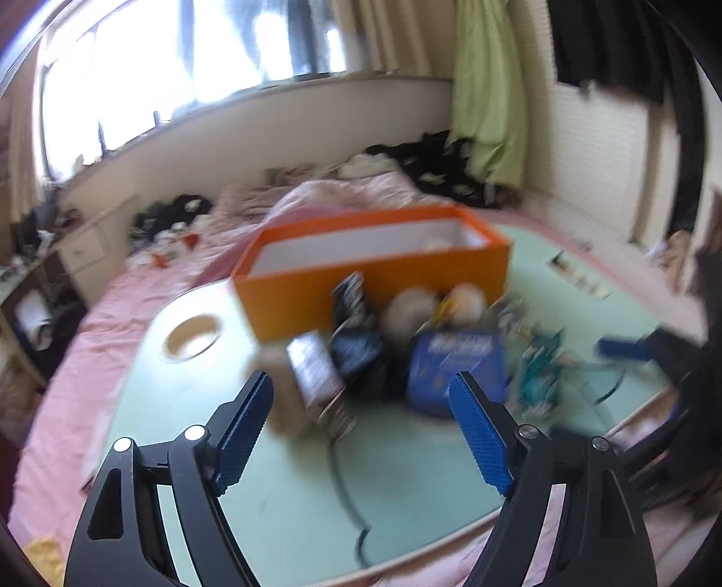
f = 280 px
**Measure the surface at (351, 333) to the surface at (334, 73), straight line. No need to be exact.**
Approx. 56 inches.

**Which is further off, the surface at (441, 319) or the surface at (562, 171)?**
The surface at (562, 171).

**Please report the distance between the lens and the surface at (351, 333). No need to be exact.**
Approx. 7 inches.

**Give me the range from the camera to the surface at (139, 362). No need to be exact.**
Approx. 9 inches.

